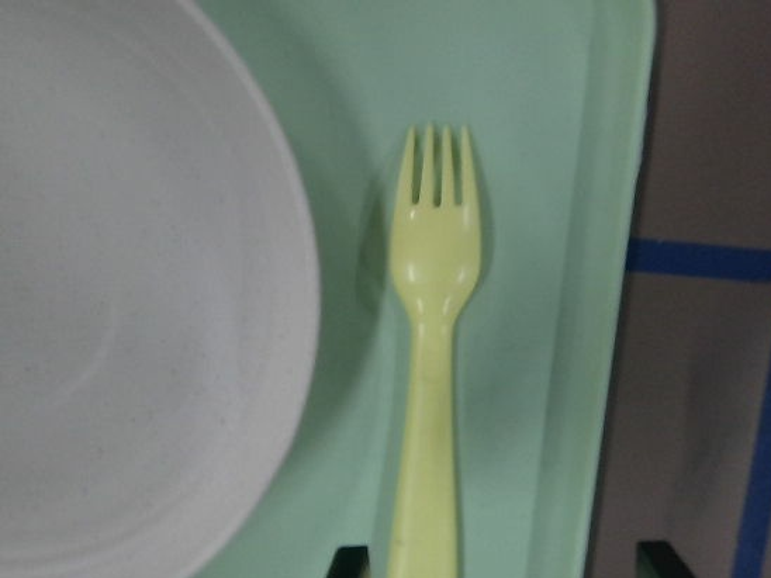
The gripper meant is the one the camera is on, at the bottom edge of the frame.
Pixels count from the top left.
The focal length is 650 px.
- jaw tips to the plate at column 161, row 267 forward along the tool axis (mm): 34
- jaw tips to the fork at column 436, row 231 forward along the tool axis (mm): 34
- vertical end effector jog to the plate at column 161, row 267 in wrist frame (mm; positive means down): -75
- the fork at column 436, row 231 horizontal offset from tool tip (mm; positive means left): +17
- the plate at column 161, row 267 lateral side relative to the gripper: left
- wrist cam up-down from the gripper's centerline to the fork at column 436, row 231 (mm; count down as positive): -85
